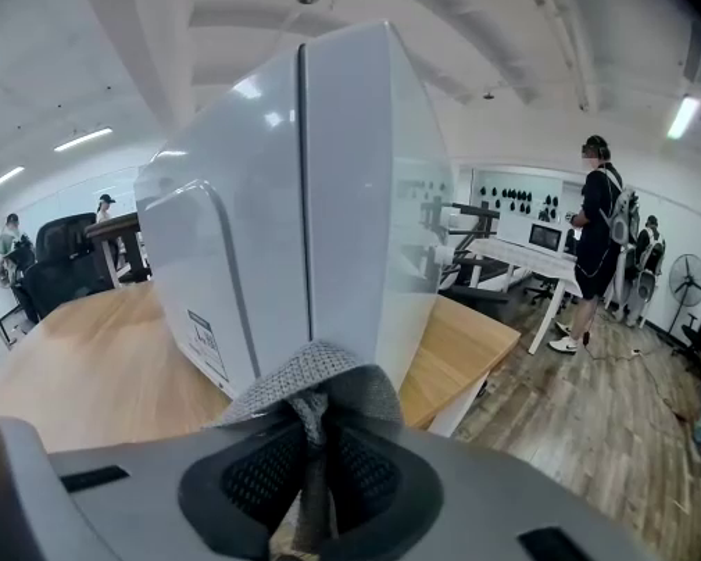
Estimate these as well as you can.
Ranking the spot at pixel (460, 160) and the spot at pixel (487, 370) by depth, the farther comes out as the spot at pixel (460, 160).
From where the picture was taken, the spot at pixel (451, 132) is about 4.28 metres away.
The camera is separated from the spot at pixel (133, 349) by 0.24 metres.
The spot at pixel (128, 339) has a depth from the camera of 0.27 metres.
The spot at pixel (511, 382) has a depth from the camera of 1.21 metres.
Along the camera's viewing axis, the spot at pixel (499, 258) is 1.65 metres out.
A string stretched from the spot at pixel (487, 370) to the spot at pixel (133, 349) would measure 0.59 metres.
